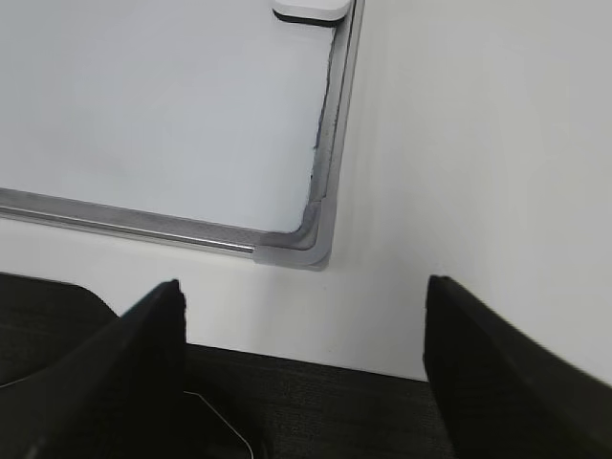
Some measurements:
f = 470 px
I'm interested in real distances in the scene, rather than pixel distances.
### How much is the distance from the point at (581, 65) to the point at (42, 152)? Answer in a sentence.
The distance is about 38.7 cm.

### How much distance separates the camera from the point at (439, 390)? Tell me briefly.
11.1 cm, roughly.

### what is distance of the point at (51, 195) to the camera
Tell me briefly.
Somewhere near 30.8 cm.

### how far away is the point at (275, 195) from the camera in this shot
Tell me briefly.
30.8 cm, roughly.

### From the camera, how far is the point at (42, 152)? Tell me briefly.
Roughly 31.6 cm from the viewpoint.

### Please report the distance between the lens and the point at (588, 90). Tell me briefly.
Looks like 34.3 cm.

